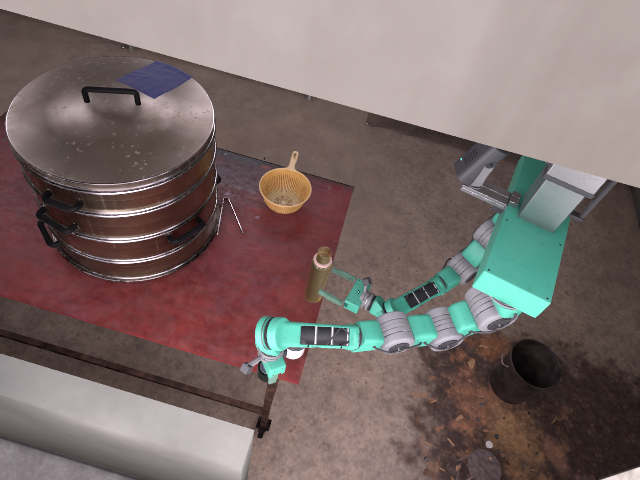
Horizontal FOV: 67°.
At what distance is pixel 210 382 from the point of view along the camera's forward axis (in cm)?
243.2

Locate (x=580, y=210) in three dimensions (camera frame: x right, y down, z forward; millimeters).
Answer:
(1961, -222, 3615)

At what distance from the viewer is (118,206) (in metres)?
1.438

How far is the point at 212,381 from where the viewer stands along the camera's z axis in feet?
7.995

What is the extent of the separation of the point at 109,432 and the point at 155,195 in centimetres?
78.1

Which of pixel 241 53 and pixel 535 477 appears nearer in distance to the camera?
pixel 241 53

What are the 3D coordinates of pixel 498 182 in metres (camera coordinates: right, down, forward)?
(1.362, -0.439, 3.665)

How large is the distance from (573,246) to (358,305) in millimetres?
2408

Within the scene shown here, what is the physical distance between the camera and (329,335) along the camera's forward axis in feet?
4.206

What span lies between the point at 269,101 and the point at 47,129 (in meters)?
2.568

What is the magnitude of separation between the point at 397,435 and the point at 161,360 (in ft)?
4.125

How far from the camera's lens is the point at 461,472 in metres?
2.354

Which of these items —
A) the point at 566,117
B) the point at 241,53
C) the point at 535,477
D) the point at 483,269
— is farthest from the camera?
the point at 535,477

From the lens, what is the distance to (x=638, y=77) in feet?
1.019

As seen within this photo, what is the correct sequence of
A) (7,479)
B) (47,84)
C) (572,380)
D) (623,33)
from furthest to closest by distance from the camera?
(572,380), (7,479), (47,84), (623,33)

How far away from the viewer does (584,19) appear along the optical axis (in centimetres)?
29.2

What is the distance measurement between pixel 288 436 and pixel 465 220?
1.912 m

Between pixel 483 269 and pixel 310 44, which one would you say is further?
pixel 483 269

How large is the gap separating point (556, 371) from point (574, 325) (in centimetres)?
65.0

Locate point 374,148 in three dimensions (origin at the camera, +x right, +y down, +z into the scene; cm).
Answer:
(41.8, -70.2, 368.5)

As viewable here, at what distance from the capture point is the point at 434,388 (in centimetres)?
259.3

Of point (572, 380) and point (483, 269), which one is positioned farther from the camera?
point (572, 380)

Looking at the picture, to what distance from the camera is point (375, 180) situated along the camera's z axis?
347.8 centimetres
